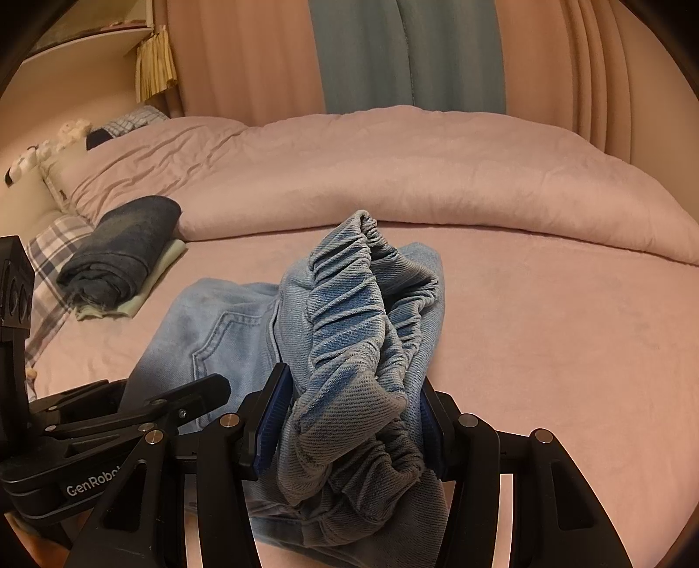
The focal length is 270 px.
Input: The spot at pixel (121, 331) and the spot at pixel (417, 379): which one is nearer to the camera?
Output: The spot at pixel (417, 379).
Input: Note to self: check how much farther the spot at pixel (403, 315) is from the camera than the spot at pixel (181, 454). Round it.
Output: About 0.06 m.
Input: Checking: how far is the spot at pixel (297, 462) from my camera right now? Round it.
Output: About 0.08 m.
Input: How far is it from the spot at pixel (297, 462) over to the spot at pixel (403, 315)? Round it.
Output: About 0.08 m.
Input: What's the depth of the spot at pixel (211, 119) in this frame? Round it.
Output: About 0.80 m.
